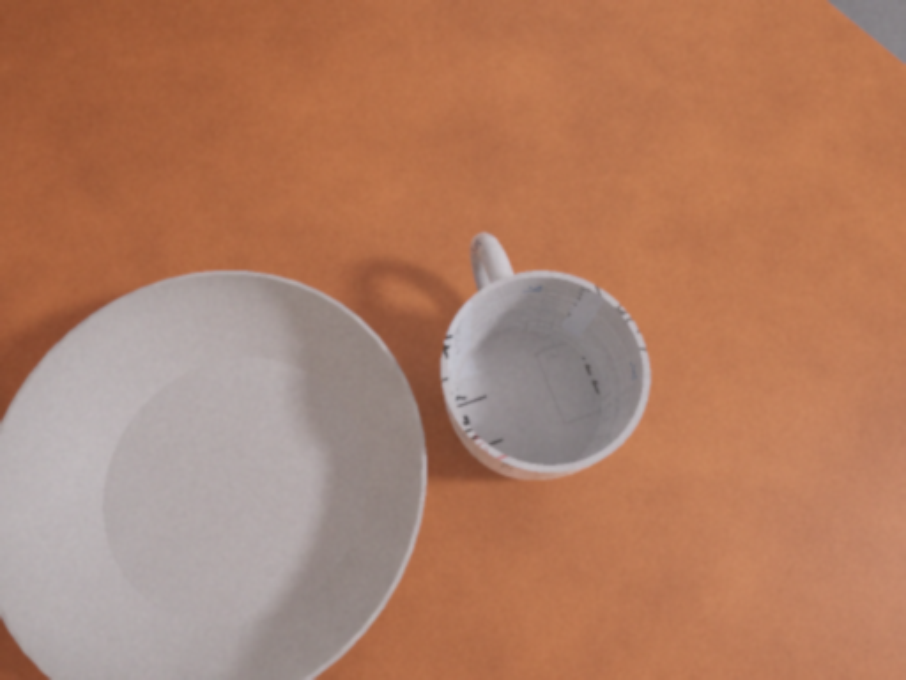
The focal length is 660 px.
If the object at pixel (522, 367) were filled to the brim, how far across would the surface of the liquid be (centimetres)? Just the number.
7.2

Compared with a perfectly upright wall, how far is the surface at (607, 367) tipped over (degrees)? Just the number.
5

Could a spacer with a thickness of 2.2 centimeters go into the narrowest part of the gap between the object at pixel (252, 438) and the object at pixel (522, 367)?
no

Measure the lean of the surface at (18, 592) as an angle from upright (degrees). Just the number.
17

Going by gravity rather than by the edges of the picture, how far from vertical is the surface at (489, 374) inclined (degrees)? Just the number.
90

